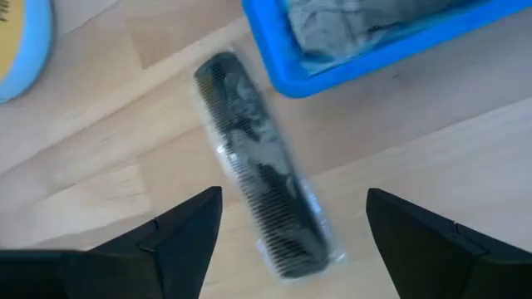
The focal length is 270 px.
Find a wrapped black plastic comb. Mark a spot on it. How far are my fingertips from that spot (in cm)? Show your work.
Where the fingertips would meet: pixel (293, 199), depth ≈ 11.0 cm
Wrapped black plastic comb: pixel (259, 169), depth ≈ 14.4 cm
Forward = object depth - fingertip depth = 14.4 - 11.0 = 3.4 cm
Right of the fingertips ≈ -1.5 cm
Down from the fingertips ≈ -1.0 cm
Distance = √(forward² + right² + down²) = √(3.4² + (-1.5)² + (-1.0)²) = 3.8 cm
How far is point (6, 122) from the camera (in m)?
0.19
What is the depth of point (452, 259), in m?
0.06
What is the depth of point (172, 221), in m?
0.07
